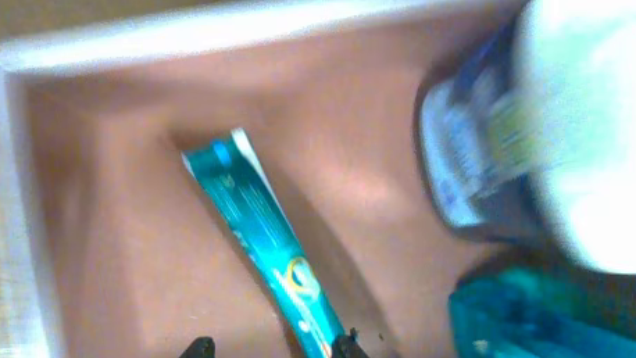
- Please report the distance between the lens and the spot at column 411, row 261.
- ~21.8 cm.
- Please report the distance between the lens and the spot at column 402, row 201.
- ~21.9 cm.
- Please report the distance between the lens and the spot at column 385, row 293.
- ~21.6 cm.
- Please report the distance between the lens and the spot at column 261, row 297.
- ~20.9 cm.
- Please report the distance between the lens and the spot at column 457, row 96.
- ~16.7 cm.
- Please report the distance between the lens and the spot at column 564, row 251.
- ~13.5 cm.
